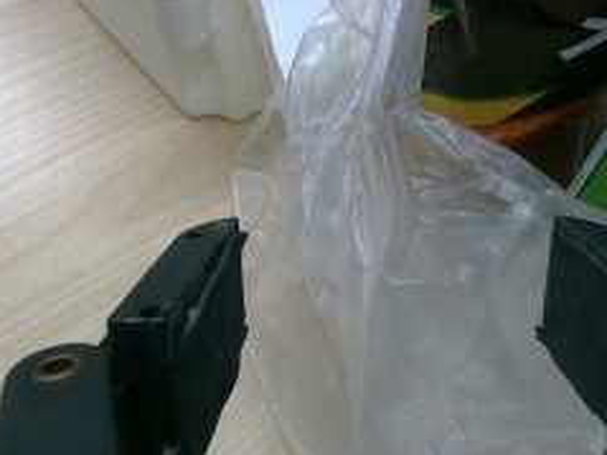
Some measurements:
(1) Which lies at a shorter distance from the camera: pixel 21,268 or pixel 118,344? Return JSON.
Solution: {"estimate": "pixel 118,344"}
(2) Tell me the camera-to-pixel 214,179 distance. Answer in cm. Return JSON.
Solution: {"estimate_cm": 24.0}
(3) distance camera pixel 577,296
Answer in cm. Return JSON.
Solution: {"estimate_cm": 8.7}
